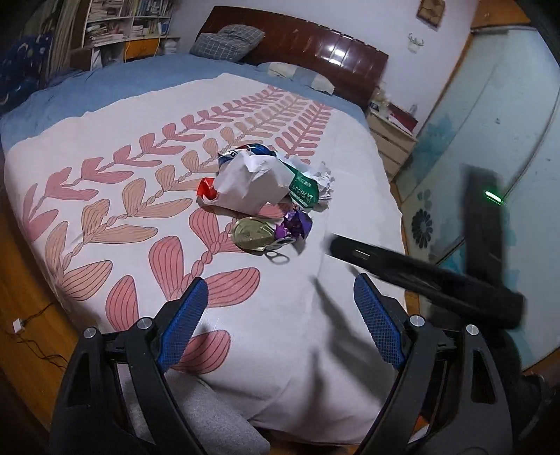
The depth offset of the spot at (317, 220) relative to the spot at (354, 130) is -49.9 cm.
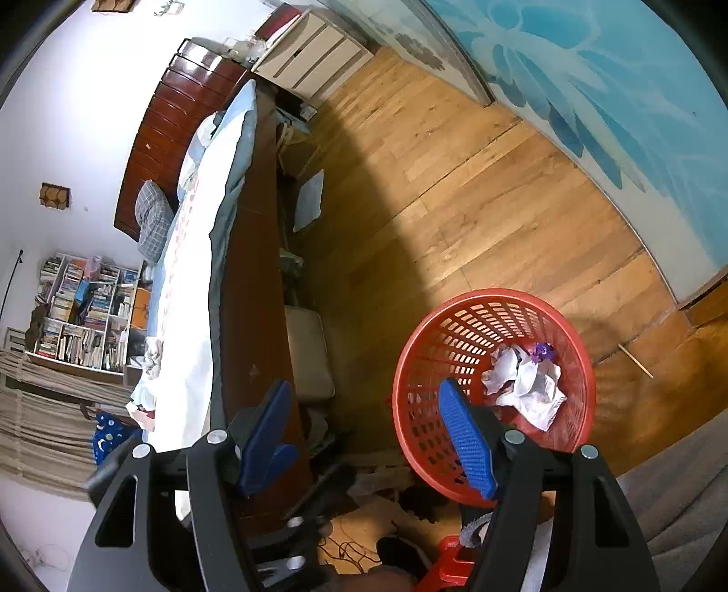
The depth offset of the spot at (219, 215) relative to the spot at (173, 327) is 8.1 cm.
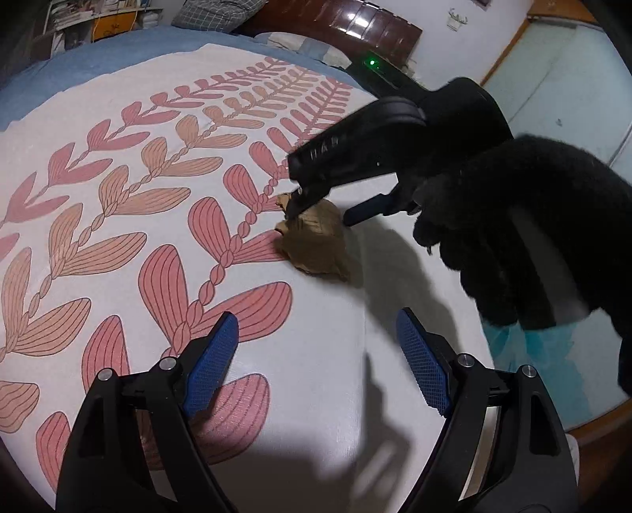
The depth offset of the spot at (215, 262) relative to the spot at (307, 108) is -31.5 cm.
